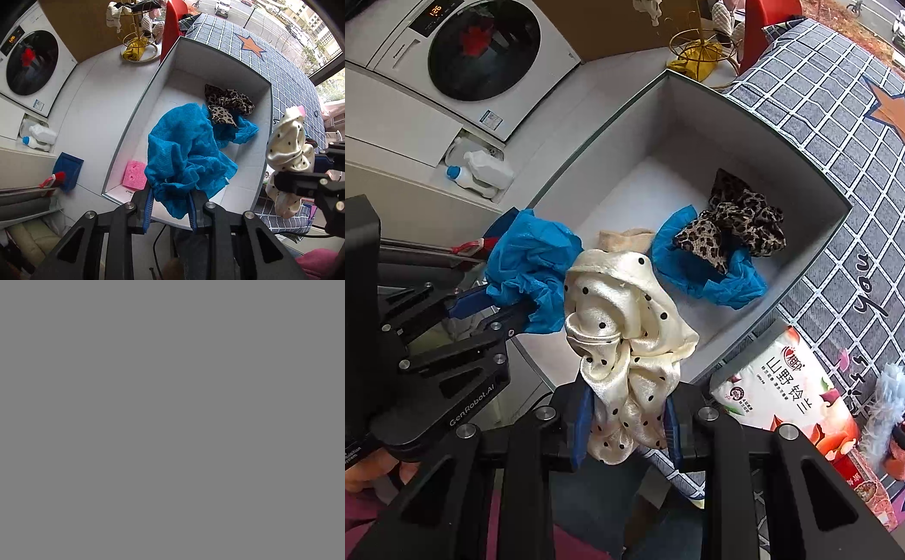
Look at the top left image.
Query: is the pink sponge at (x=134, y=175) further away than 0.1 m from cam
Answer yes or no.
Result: Yes.
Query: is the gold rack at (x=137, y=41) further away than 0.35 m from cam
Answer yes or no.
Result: Yes.
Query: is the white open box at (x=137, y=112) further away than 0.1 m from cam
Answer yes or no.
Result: Yes.
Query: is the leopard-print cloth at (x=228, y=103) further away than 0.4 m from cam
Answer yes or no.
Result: No.
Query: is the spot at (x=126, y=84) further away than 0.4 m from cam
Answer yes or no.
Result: Yes.
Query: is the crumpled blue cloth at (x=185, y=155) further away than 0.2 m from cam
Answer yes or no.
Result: No.
